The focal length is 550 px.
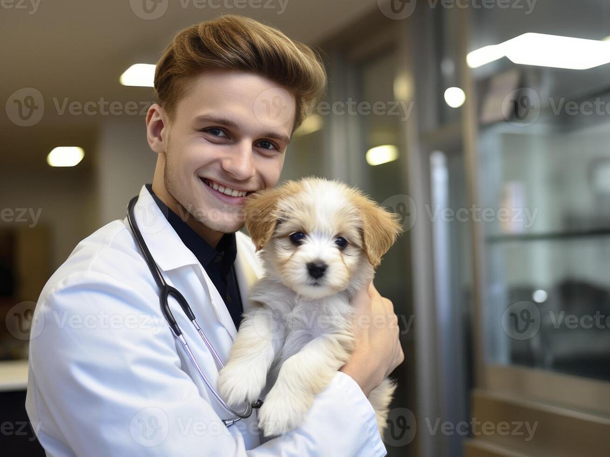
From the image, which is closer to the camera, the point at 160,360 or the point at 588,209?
the point at 160,360

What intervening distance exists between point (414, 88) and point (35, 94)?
3.83m

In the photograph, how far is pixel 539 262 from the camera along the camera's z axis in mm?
3162

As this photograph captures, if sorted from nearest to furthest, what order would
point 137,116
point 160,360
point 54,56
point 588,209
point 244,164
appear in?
point 160,360, point 244,164, point 588,209, point 54,56, point 137,116

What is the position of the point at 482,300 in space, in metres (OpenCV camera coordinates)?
(1.05, 0.42, 3.25)

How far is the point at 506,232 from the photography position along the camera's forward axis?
10.7 feet

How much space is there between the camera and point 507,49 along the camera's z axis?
328 centimetres

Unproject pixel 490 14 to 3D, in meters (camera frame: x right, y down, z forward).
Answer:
(1.13, -1.31, 3.36)

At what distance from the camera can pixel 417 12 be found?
4.32m

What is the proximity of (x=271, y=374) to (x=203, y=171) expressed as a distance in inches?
23.2

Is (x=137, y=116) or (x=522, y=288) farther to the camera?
(x=137, y=116)

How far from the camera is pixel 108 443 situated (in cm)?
112

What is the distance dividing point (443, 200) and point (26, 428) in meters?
3.18

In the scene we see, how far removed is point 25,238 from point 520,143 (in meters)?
4.94

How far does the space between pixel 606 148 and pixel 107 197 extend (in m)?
4.97

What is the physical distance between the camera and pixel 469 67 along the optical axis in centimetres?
333

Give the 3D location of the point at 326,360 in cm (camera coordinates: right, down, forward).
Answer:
(5, 33, 139)

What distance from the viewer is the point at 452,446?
4.15 m

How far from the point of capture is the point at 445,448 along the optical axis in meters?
4.18

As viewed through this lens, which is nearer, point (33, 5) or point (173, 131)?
point (173, 131)

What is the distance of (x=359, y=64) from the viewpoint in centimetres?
521

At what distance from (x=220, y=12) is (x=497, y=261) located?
116 inches

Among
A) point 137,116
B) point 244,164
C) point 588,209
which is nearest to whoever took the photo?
point 244,164
